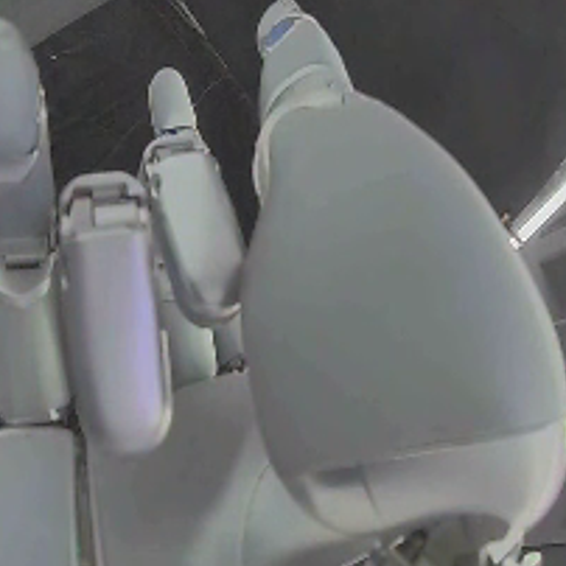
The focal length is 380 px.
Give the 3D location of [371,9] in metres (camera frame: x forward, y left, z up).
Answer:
(0.801, -0.222, 0.523)

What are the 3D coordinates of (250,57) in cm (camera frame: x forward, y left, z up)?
(87.5, 8.3, 45.0)

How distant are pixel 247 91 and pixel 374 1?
0.374 metres

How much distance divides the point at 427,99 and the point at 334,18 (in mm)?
300

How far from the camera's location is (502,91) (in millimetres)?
871

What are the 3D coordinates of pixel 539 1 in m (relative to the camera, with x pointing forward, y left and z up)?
(0.764, -0.719, 0.563)

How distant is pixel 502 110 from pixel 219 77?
30.75 inches

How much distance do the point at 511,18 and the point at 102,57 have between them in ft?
3.386

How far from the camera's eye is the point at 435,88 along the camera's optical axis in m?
0.879

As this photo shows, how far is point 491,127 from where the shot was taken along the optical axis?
0.918m

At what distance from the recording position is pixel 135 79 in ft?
2.453

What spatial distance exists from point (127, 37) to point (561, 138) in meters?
1.231

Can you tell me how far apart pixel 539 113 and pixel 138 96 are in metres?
1.080

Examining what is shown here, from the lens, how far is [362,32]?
0.828 m

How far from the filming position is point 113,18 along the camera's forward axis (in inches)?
27.16

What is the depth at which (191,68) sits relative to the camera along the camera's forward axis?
84.1 cm

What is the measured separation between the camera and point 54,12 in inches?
9.92

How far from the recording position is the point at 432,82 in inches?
34.36
